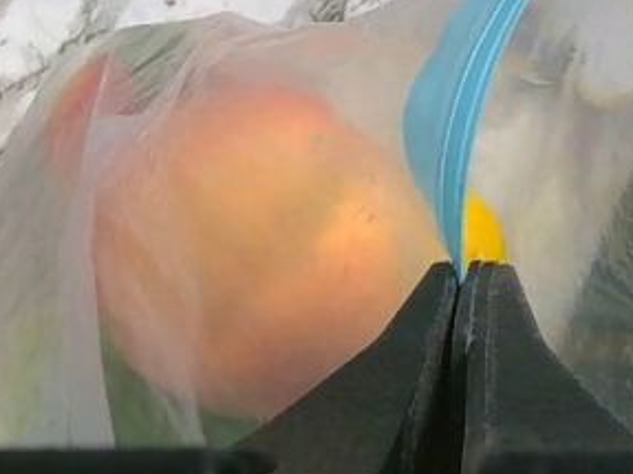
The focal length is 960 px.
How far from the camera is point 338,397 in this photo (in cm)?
9.4

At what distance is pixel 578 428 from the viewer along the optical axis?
0.081 metres

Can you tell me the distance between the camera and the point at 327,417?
0.088 meters

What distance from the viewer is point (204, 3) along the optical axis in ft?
1.470

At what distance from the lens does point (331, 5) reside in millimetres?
487

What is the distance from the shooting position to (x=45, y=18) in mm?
408
